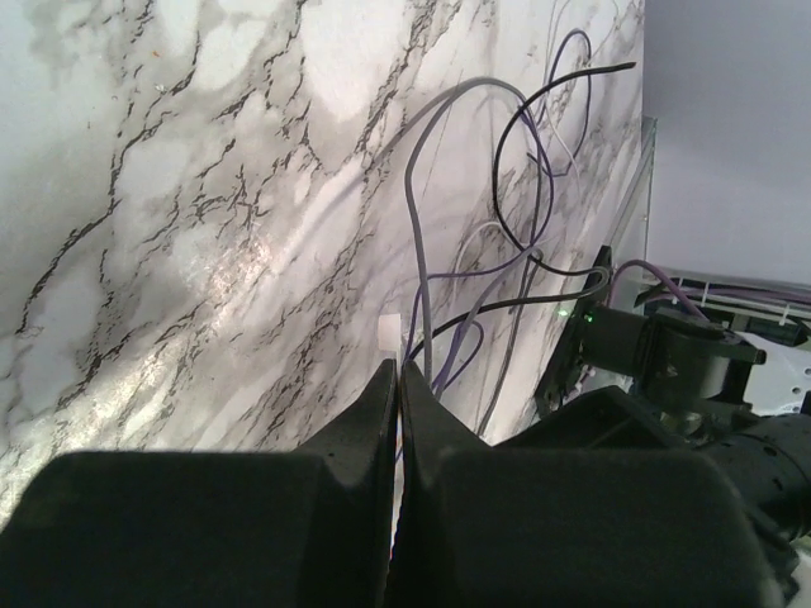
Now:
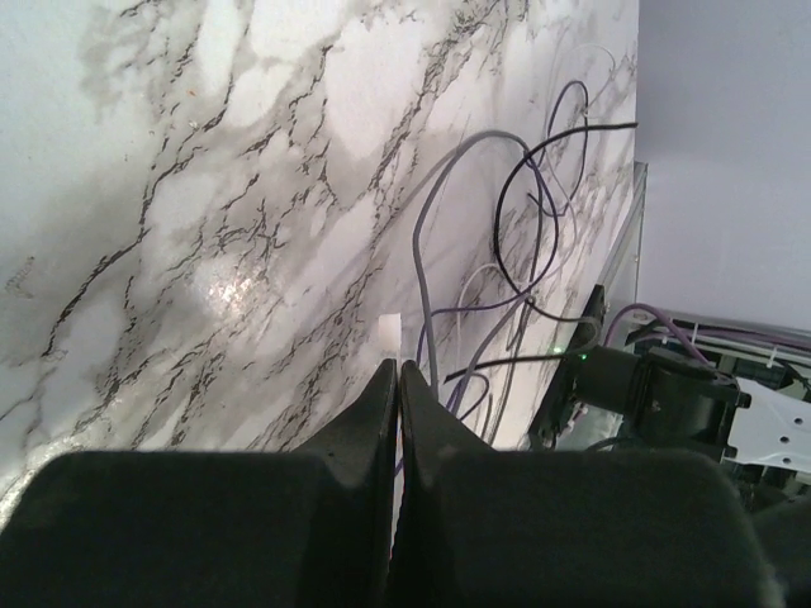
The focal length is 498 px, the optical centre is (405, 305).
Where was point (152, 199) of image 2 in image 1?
[121, 168]
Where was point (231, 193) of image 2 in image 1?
[206, 160]
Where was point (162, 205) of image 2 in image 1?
[132, 175]
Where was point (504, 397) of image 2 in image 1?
[507, 359]
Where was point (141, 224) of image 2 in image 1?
[111, 195]
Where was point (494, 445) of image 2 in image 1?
[497, 412]
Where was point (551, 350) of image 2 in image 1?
[556, 313]
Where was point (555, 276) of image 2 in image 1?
[559, 238]
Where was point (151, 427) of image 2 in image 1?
[138, 401]
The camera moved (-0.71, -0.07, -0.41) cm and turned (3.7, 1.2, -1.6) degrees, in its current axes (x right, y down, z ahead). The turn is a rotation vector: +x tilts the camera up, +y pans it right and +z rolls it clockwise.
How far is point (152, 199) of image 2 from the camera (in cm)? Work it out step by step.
Match in image 1: (121, 168)
Lens distortion: small
Corrected for the turn = (121, 168) rotated by (-3.7, -1.2, 1.6) degrees = (115, 193)
Disparity in x = 115 - 152 = -37 px
Pixels from centre = 115 - 405 = -290 px
Depth = (focal length * move right - pixels from centre * move ahead) / disparity = (498 * (-0.71) - (-290) * (-0.41)) / (-37) = (-353.58 - 118.9) / (-37) = -472.48 / (-37) = 12.8 cm
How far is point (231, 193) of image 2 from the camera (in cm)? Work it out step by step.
Match in image 1: (206, 160)
Lens distortion: small
Corrected for the turn = (206, 160) rotated by (-3.7, -1.2, 1.6) degrees = (201, 188)
Disparity in x = 201 - 231 = -30 px
Pixels from centre = 201 - 405 = -204 px
Depth = (focal length * move right - pixels from centre * move ahead) / disparity = (498 * (-0.71) - (-204) * (-0.41)) / (-30) = (-353.58 - 83.64) / (-30) = -437.22 / (-30) = 14.6 cm
